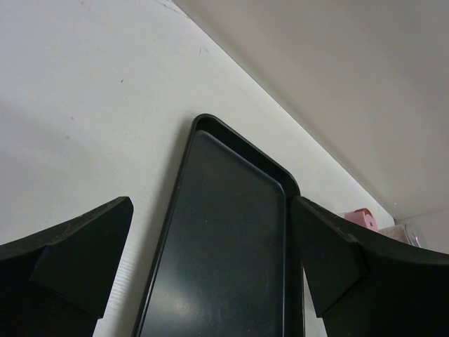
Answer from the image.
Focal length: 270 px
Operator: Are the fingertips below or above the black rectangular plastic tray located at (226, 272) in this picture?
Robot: above
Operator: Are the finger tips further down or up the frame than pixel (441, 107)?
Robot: down
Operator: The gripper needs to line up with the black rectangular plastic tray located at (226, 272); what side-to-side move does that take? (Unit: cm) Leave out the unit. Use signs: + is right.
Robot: 1.4
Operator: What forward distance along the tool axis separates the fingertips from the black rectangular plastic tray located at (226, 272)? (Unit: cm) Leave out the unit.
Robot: 3.9
